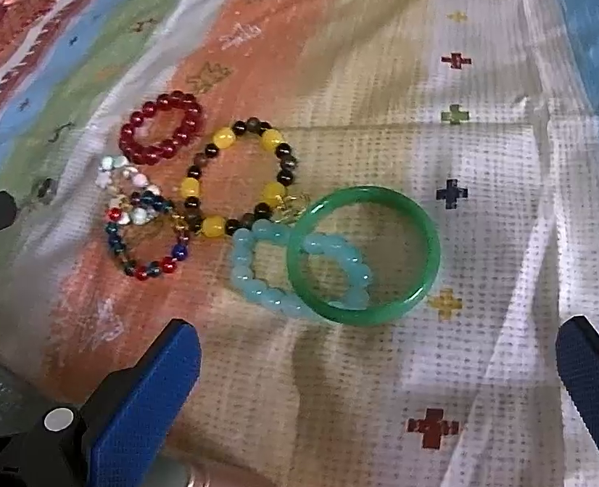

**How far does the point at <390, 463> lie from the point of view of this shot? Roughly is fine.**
161 millimetres

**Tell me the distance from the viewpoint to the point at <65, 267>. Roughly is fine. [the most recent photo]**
273 millimetres

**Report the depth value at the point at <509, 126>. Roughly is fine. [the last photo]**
224 millimetres

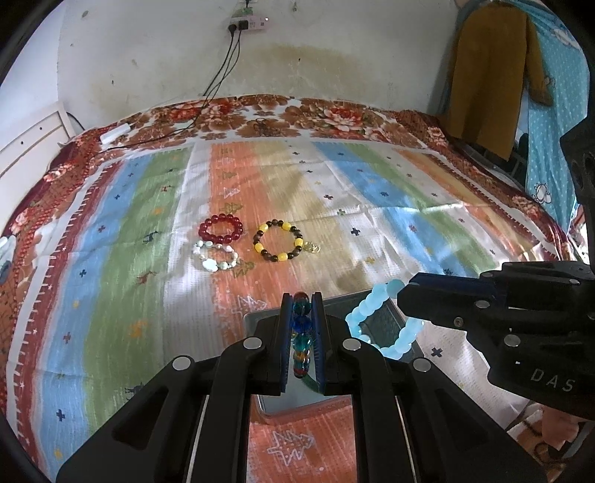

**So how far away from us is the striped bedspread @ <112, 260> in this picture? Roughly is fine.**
270 millimetres

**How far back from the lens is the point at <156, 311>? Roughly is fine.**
228 millimetres

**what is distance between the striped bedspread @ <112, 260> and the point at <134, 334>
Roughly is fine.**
150 millimetres

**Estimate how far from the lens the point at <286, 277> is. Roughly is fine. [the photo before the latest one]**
226 millimetres

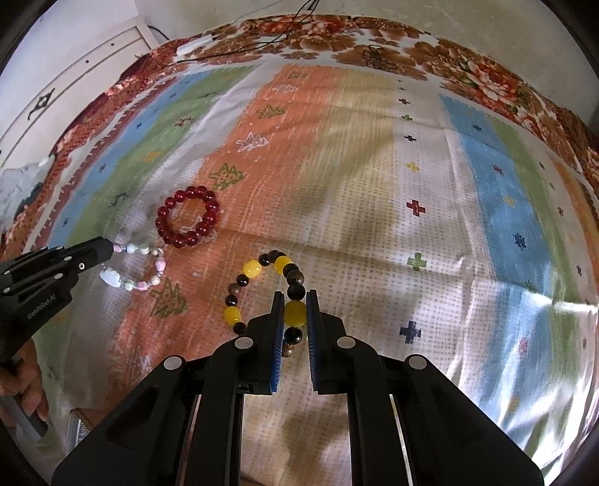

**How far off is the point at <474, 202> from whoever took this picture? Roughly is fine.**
193 millimetres

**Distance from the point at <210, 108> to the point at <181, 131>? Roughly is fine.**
65 millimetres

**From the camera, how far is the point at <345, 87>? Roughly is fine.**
311 millimetres

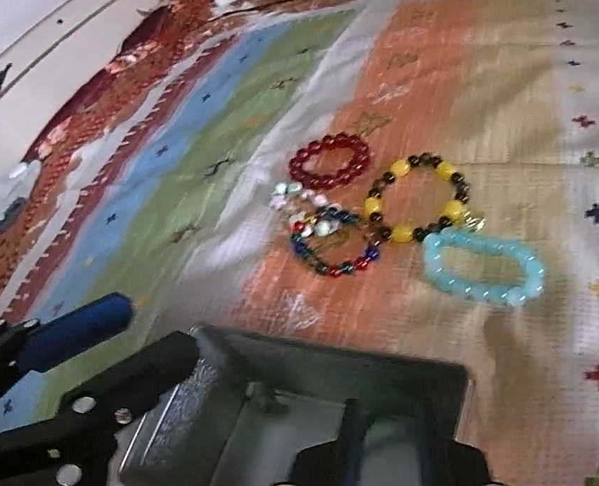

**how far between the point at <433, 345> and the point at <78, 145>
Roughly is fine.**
706 millimetres

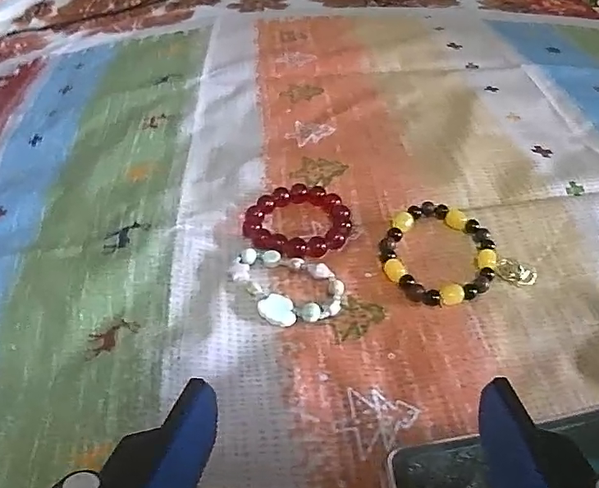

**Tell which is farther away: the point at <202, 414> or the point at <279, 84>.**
the point at <279, 84>

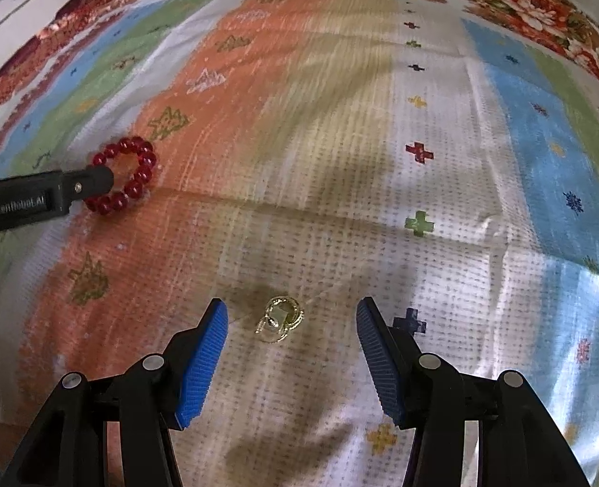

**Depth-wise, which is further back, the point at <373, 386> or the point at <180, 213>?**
the point at <180, 213>

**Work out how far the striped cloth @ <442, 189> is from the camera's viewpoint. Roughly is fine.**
163 millimetres

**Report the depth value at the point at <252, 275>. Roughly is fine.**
151 millimetres

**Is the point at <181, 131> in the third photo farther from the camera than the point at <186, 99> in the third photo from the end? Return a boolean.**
false

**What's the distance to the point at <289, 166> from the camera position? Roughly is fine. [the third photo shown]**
228 millimetres

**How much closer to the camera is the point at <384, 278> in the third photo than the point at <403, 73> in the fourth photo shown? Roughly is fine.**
278 millimetres

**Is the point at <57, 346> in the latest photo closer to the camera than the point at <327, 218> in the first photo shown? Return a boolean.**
true

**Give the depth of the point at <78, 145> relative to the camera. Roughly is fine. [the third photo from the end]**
693 millimetres

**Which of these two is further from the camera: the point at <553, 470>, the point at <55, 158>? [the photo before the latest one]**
the point at <55, 158>

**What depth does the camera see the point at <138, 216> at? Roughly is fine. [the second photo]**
350 millimetres

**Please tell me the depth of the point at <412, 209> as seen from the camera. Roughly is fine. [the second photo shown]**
463 millimetres

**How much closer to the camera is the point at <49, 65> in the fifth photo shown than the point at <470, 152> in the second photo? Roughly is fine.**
296 millimetres

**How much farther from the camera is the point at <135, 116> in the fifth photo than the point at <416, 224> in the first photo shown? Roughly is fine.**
256 millimetres

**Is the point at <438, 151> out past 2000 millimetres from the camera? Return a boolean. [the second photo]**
false

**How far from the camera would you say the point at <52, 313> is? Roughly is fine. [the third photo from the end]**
400 millimetres

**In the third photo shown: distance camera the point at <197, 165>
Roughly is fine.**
242 millimetres

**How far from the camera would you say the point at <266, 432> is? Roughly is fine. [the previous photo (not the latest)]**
231 millimetres

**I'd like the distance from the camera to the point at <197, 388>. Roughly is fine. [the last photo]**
79 millimetres

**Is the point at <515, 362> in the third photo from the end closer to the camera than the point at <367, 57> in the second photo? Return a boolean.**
true

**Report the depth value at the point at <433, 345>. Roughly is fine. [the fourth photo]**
227 millimetres

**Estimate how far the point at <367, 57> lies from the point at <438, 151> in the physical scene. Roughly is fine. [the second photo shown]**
595 millimetres

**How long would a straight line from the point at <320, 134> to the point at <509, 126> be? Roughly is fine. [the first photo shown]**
112 millimetres

